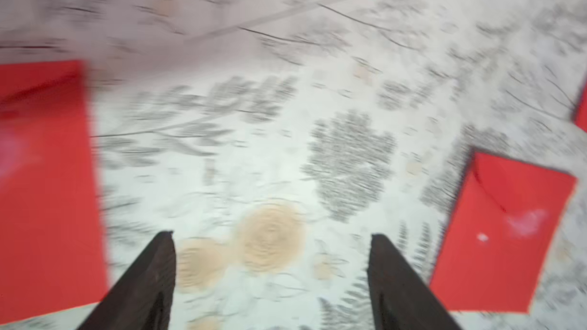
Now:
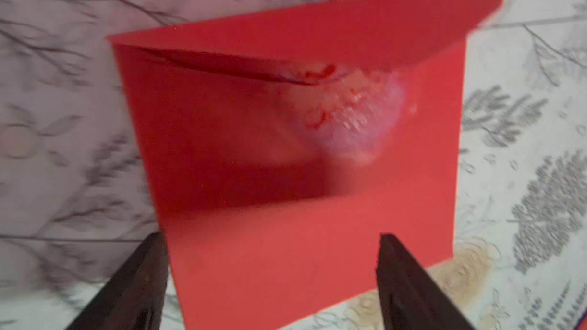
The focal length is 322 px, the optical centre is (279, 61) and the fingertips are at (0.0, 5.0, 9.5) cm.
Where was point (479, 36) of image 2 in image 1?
[202, 43]
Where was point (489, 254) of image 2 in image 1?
[296, 210]
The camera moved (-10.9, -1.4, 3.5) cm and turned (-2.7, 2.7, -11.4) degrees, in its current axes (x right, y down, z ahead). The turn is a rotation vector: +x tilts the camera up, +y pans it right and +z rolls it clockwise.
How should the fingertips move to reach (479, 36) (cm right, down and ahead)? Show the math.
Same point in image 1: (202, 43)
Lens distortion: small
Corrected for the turn = (202, 43) rotated by (2.7, -2.7, 11.4) degrees = (192, 11)
Parallax in x = 192 − 479 = -287 px
Pixels from centre = 192 − 279 = -87 px
Depth = (focal length × move right − pixels from centre × move ahead) ÷ parallax = (322 × (-10.9) − (-87) × 3.5) ÷ (-287) = (-3509.8 − (-304.5)) ÷ (-287) = -3205.3 ÷ (-287) = 11.2 cm
Right of the camera = (x − centre x) × depth ÷ focal length = (479 − 279) × 11.2 ÷ 322 = 7.0 cm
Down from the camera = (y − centre y) × depth ÷ focal length = (36 − 61) × 11.2 ÷ 322 = -0.9 cm
From the fingertips = (right, down, depth) − fingertips = (7.0, -0.9, 11.2) − (0.0, 5.0, 9.5) = (7.0, -5.9, 1.7) cm
Between the fingers? no
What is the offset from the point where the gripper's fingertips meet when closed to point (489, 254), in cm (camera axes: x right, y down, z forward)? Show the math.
Same point in image 1: (296, 210)
Lens distortion: small
Corrected for the turn = (296, 210) rotated by (2.7, -2.7, 11.4) degrees = (253, 191)
Parallax in x = 253 − 489 = -236 px
Pixels from centre = 253 − 279 = -26 px
Depth = (focal length × move right − pixels from centre × move ahead) ÷ parallax = (322 × (-10.9) − (-26) × 3.5) ÷ (-236) = (-3509.8 − (-91)) ÷ (-236) = -3418.8 ÷ (-236) = 14.5 cm
Right of the camera ≈ 9.5 cm
Down from the camera ≈ 8.1 cm
From the fingertips = (right, down, depth) − fingertips = (9.5, 8.1, 14.5) − (0.0, 5.0, 9.5) = (9.5, 3.1, 5.0) cm
Between the fingers? no
